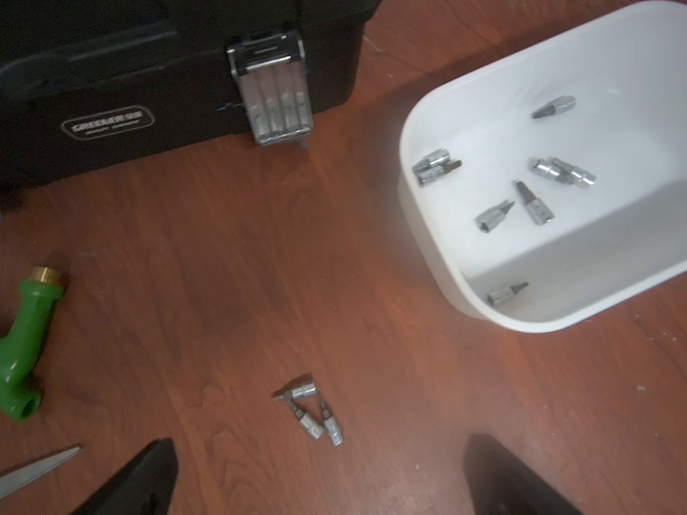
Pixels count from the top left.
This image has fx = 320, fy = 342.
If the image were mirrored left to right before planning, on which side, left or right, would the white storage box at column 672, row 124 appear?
left
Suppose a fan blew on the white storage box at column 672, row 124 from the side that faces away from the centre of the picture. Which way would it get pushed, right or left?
left
